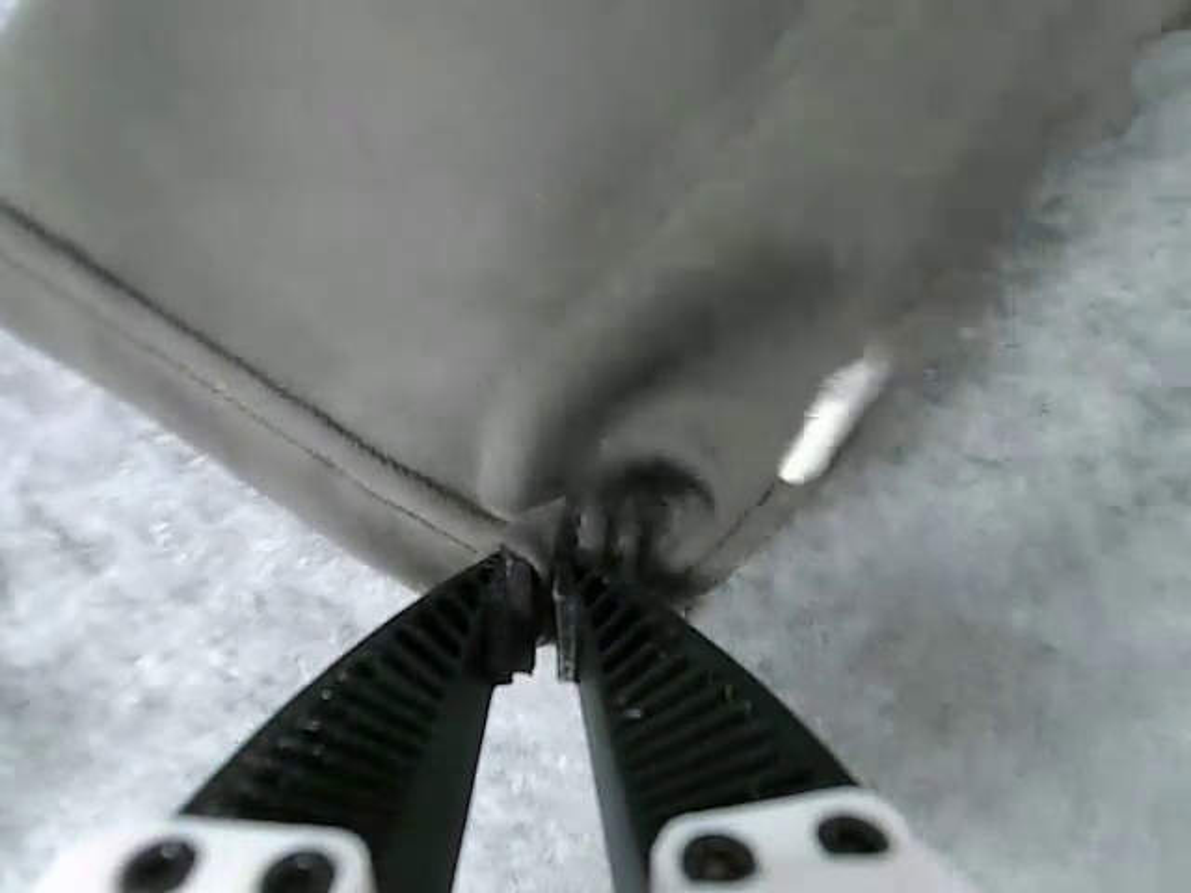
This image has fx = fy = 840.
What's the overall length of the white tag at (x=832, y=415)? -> approximately 0.029 m
